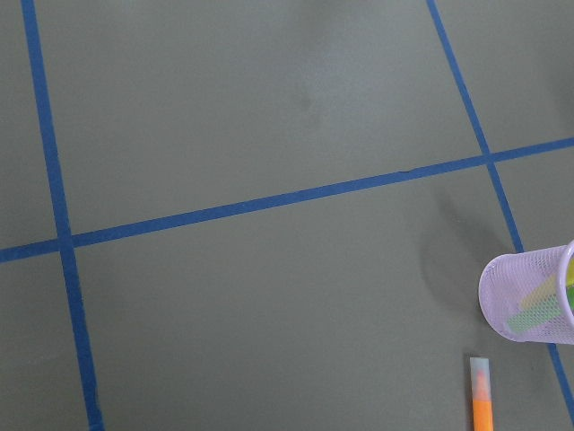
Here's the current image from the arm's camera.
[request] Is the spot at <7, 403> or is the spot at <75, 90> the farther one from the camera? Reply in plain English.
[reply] The spot at <75, 90> is the farther one.
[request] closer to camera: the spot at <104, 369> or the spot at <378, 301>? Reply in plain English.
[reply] That would be the spot at <104, 369>.
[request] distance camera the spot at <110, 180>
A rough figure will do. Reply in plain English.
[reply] 343 millimetres, roughly.
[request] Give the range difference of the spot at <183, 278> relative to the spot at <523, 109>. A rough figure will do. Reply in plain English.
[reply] Looks like -117 millimetres.
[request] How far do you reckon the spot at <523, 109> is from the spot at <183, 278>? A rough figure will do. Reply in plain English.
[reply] Just about 400 millimetres.
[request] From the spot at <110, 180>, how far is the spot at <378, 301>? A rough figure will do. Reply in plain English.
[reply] Estimated: 252 millimetres.
